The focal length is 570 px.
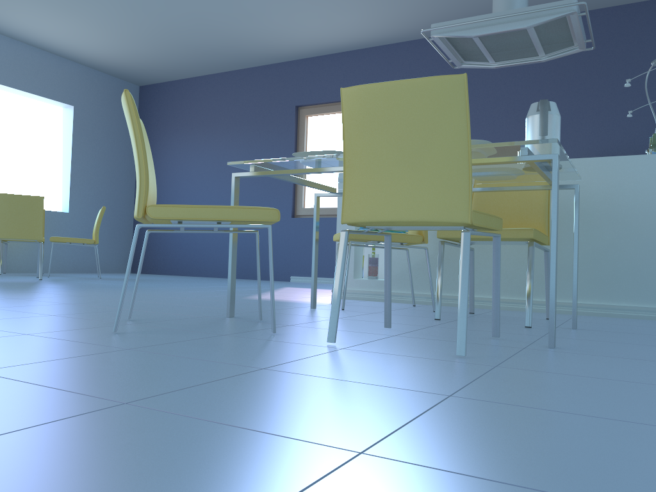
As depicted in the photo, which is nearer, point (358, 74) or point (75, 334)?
point (75, 334)

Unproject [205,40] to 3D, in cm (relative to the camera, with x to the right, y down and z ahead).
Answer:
(-127, -215, 592)

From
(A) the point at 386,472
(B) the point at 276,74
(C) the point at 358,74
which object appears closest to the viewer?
(A) the point at 386,472

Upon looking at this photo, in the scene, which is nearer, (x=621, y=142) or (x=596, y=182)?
(x=596, y=182)

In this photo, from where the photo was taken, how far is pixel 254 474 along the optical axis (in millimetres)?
582

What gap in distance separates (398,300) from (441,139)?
1.98 m

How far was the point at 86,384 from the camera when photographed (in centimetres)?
96

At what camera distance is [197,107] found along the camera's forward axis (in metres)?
7.08

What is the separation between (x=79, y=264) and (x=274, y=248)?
242 centimetres

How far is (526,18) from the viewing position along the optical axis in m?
3.08

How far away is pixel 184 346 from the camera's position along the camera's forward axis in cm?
142

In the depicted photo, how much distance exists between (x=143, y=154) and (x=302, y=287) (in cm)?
334

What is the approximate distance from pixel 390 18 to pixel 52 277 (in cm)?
395

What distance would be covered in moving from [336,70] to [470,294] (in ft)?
13.4

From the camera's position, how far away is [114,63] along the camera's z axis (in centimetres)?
672

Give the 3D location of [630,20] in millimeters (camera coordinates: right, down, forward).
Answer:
(2555, -1906, 4795)

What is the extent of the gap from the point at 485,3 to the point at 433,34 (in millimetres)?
1916

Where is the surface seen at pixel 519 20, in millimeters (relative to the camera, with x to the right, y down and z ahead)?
(1045, -1230, 3103)

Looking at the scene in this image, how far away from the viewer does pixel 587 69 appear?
494 centimetres

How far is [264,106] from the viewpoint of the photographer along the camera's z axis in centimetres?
659

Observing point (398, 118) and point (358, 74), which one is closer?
point (398, 118)

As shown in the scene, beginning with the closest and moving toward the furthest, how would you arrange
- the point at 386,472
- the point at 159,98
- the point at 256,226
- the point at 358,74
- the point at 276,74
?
the point at 386,472 < the point at 256,226 < the point at 358,74 < the point at 276,74 < the point at 159,98

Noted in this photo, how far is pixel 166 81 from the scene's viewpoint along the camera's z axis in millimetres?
7357
